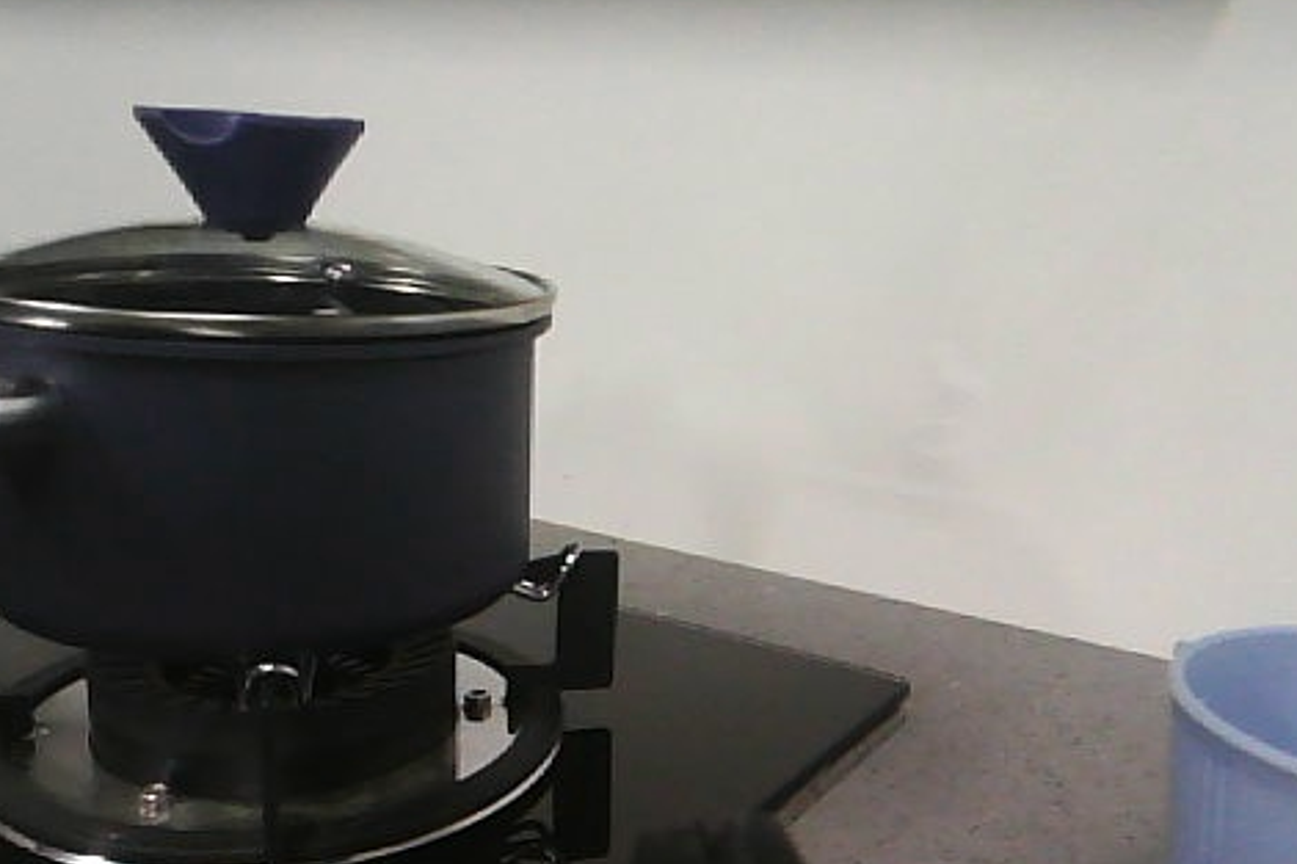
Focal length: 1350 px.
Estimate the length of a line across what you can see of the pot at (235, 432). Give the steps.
True size ≈ 14.5 cm
Edges: (173, 656), (207, 110)
Size in pixels = √((207 − 173)² + (656 − 110)²) = 547 px
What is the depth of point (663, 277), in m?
0.634
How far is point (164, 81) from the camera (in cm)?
75.6
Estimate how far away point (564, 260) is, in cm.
65.8
